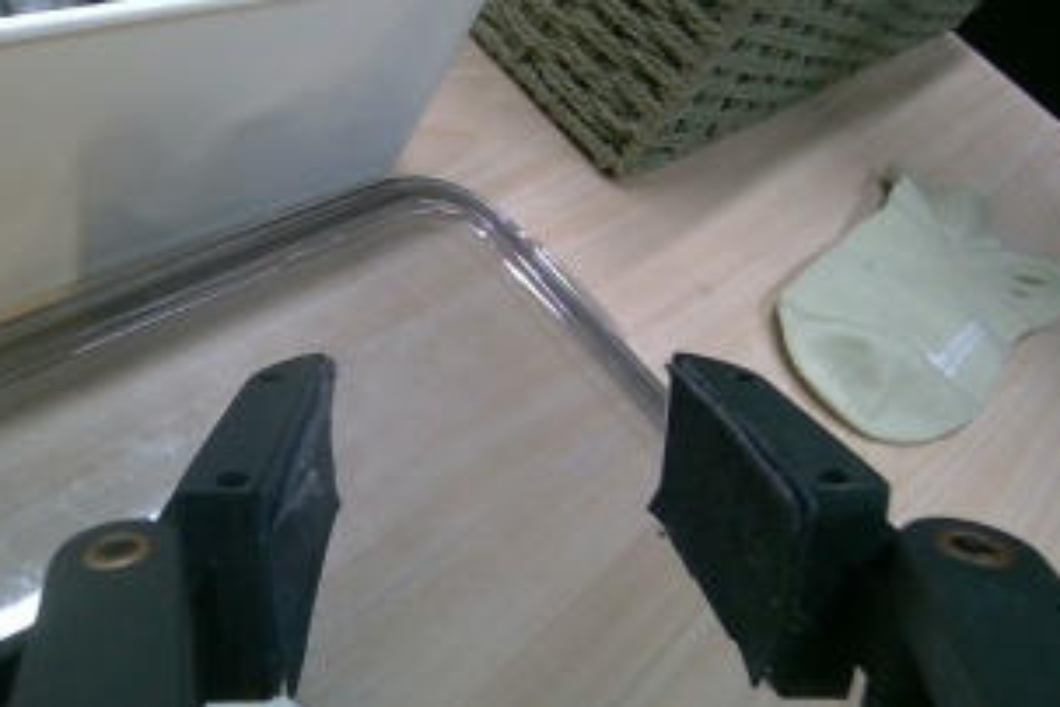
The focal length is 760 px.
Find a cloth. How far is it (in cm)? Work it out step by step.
Pixel: (907, 306)
Edge pixels: (840, 243), (996, 378)
Span in the image = sqrt((996 - 840)^2 + (378 - 243)^2) = 206 px
Actual span: about 7.9 cm
Depth = focal length * actual span / span in the image = 760 * 7.9 / 206 = 29.1 cm
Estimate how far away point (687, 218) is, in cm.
27.6
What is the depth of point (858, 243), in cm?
30.4
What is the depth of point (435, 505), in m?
0.18
